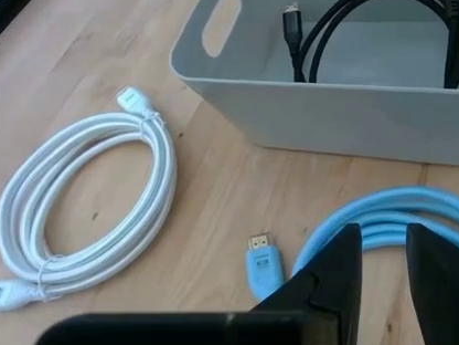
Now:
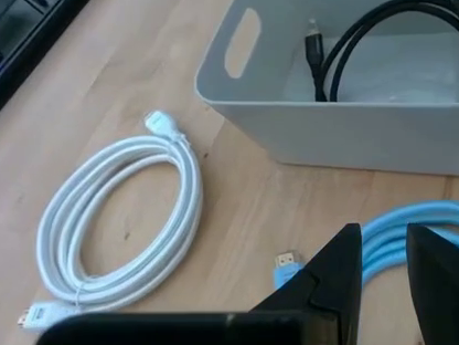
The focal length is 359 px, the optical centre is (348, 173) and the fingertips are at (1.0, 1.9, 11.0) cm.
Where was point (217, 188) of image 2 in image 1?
[191, 169]
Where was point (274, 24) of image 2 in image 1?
[254, 3]
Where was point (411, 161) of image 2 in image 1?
[388, 147]
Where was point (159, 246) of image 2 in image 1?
[128, 226]
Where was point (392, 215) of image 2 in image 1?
[368, 200]
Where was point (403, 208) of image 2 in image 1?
[379, 193]
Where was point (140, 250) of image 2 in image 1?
[107, 230]
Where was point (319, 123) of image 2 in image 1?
[297, 105]
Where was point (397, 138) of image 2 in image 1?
[375, 122]
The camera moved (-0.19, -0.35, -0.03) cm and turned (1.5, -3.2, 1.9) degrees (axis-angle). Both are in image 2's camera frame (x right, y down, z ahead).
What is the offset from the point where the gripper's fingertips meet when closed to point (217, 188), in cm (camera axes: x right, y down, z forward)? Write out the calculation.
Same point in image 1: (191, 169)
Lens distortion: small
Without the rotation = (191, 169) rotated by (-1.5, 3.2, -1.9) degrees = (214, 183)
Parallax in y = 183 - 188 = -5 px, too small to triangulate
Depth ≈ 27.4 cm
Right of the camera = (x - centre x) · depth / focal length = (217 - 348) · 27.4 / 359 = -10.0 cm
Down from the camera = (y - centre y) · depth / focal length = (188 - 173) · 27.4 / 359 = 1.1 cm
From the fingertips = (right, down, depth) - fingertips = (-10.0, 1.1, 27.4) - (1.0, 1.9, 11.0) = (-11.0, -0.8, 16.4) cm
Between the fingers? no
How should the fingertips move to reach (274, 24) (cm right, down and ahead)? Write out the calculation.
Same point in image 1: (254, 3)
Lens distortion: small
Without the rotation = (254, 3) rotated by (-1.5, 3.2, -1.9) degrees = (271, 19)
Parallax in y = 19 - 24 = -5 px, too small to triangulate
Depth ≈ 27.7 cm
Right of the camera = (x - centre x) · depth / focal length = (274 - 348) · 27.7 / 359 = -5.7 cm
Down from the camera = (y - centre y) · depth / focal length = (24 - 173) · 27.7 / 359 = -11.5 cm
From the fingertips = (right, down, depth) - fingertips = (-5.7, -11.5, 27.7) - (1.0, 1.9, 11.0) = (-6.7, -13.4, 16.7) cm
Between the fingers? no
